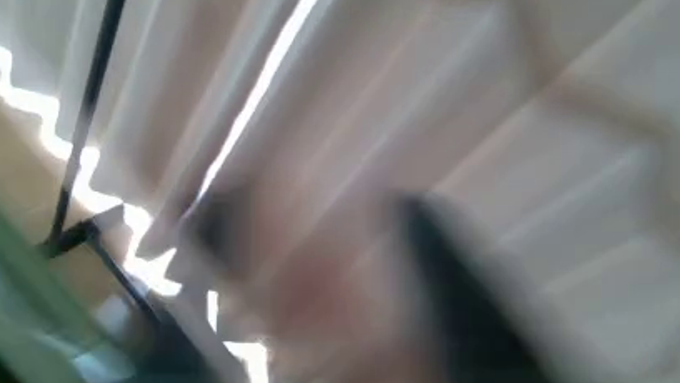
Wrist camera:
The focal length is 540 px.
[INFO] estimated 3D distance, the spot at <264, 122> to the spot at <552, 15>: 0.40 m.
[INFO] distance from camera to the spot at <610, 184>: 0.61 m.
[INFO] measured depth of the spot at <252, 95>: 0.77 m.
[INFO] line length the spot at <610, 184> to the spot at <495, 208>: 0.13 m.
